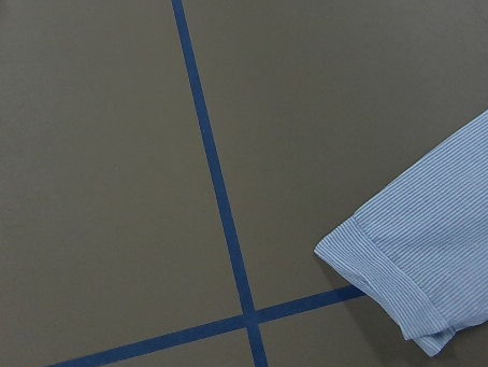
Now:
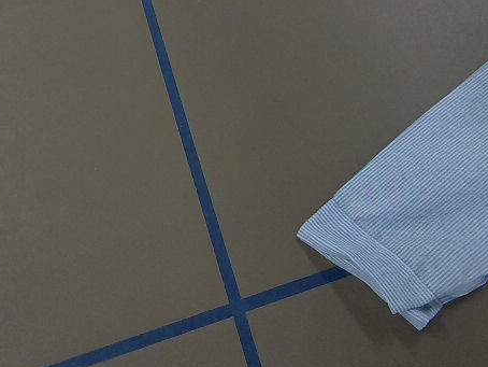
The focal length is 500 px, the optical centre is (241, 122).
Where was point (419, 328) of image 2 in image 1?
[431, 355]
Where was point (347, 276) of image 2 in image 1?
[362, 295]
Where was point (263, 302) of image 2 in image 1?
[277, 316]
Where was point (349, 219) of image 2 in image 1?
[368, 238]
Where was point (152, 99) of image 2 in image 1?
[176, 100]
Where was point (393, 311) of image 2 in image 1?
[406, 337]
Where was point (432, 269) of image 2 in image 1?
[448, 297]
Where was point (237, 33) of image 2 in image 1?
[265, 36]
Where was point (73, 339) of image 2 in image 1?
[88, 337]
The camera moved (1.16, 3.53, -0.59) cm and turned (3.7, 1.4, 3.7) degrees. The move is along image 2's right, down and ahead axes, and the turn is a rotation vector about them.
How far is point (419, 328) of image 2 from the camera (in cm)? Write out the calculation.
Match in image 1: (431, 355)
Lens distortion: small
Corrected for the turn = (431, 355) rotated by (-3.7, -1.4, -3.7) degrees = (439, 380)
Parallax in y = 380 - 328 = 52 px
Pixels from centre = 380 - 122 = 258 px
Depth = (focal length * move down - pixels from centre * move ahead) / parallax = (500 * 3.53 - 258 * (-0.59)) / 52 = (1765 - (-152.22)) / 52 = 1917.22 / 52 = 36.9 cm
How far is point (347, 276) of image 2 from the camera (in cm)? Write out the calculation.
Match in image 1: (362, 295)
Lens distortion: small
Corrected for the turn = (362, 295) rotated by (-3.7, -1.4, -3.7) degrees = (364, 323)
Parallax in y = 323 - 276 = 47 px
Pixels from centre = 323 - 122 = 201 px
Depth = (focal length * move down - pixels from centre * move ahead) / parallax = (500 * 3.53 - 201 * (-0.59)) / 47 = (1765 - (-118.59)) / 47 = 1883.59 / 47 = 40.1 cm
